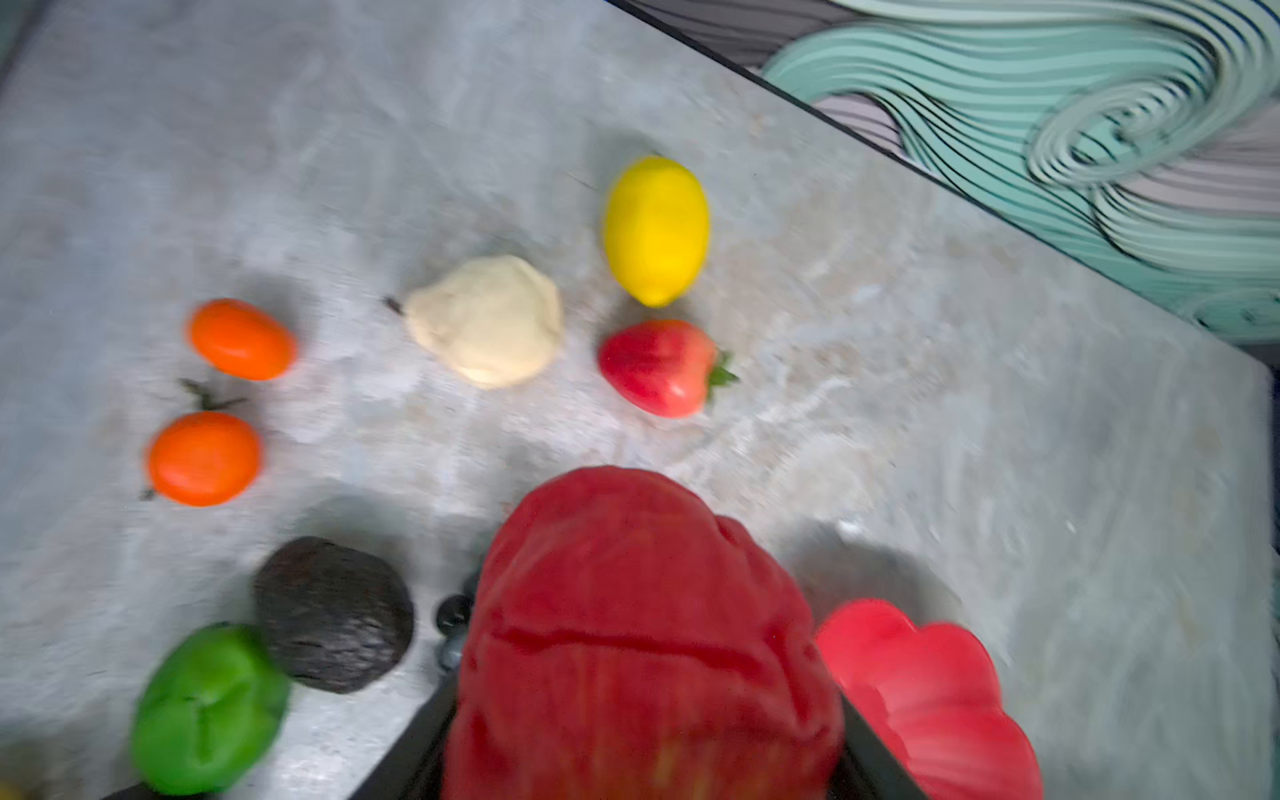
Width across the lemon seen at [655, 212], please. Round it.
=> 7 cm
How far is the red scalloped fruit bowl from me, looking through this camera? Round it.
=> 32 cm
